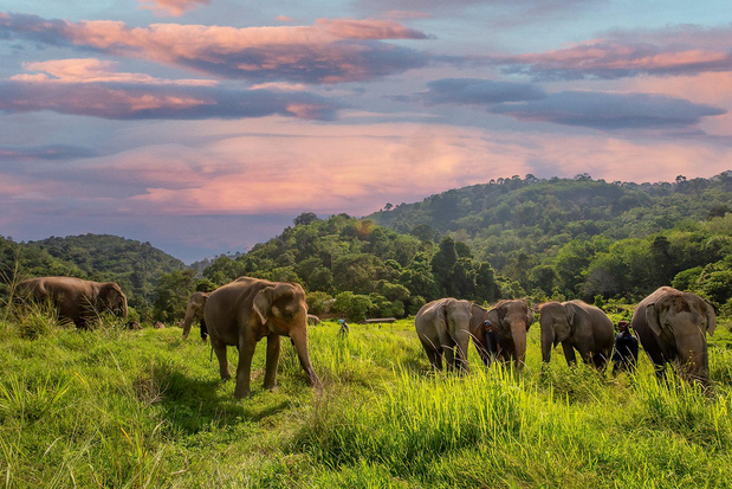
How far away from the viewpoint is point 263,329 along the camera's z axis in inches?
424

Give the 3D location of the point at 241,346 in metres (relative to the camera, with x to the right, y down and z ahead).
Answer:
(-2.18, 1.79, 10.47)

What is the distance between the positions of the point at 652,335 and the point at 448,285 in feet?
204

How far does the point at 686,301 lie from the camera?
11.0 meters

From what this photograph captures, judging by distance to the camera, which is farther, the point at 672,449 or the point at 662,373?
the point at 662,373

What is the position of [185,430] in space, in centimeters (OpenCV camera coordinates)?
(-242, 248, 797)

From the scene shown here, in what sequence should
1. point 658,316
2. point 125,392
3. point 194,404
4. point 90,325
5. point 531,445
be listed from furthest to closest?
point 90,325 → point 658,316 → point 194,404 → point 125,392 → point 531,445

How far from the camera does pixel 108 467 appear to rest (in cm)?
528

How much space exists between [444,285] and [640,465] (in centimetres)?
6903

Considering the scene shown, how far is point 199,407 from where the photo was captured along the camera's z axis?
9.11 metres

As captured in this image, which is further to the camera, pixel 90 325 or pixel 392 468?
pixel 90 325

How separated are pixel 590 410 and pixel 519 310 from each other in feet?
17.6

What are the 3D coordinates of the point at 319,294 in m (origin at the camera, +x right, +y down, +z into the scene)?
(-3.67, 3.95, 47.26)

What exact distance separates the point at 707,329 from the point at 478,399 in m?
6.76

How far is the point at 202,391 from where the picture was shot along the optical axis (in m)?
10.3

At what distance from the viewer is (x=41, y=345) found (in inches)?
440

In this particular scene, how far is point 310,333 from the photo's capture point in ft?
58.3

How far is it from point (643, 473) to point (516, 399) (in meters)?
1.60

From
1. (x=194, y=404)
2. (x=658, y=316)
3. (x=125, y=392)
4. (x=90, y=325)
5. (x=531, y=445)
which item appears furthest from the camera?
(x=90, y=325)

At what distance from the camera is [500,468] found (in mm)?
5302

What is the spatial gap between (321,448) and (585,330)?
8791mm

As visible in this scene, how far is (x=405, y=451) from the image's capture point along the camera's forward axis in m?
5.91

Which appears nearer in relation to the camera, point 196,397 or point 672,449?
point 672,449
